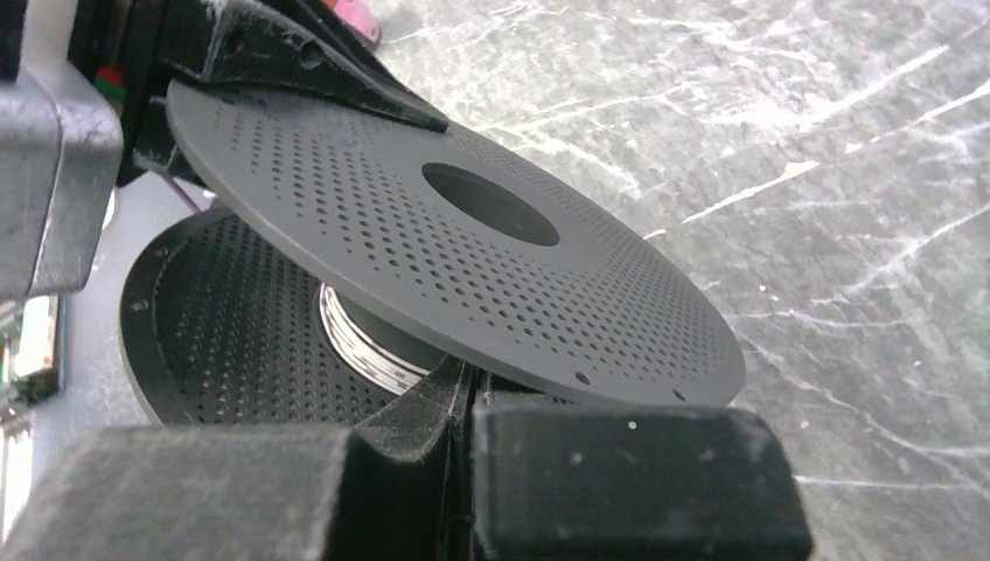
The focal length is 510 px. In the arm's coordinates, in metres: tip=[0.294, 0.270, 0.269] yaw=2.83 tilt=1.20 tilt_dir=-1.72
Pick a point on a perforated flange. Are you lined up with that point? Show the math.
Perforated flange: at (434, 227)
Spot straight below the gripper: (484, 341)
Offset right in the image ≈ -0.002 m
Offset up in the image ≈ 0.025 m
Image right, in the arm's axes = (cos(yaw), sin(yaw)) = (cos(2.83), sin(2.83)) = (-0.952, 0.307)
Image up, in the arm's axes = (-sin(yaw), cos(yaw)) = (-0.307, -0.952)
Move = offset right × image right + offset up × image up = -0.002 × (-0.952, 0.307) + 0.025 × (-0.307, -0.952) = (-0.006, -0.024) m
Goal = tip + move = (0.294, 0.270) + (-0.006, -0.024) = (0.288, 0.246) m
Length of the move = √((-0.006)² + (-0.024)²) = 0.025 m
Lined up (within 0.02 m)? 0.025 ≥ 0.02, so no
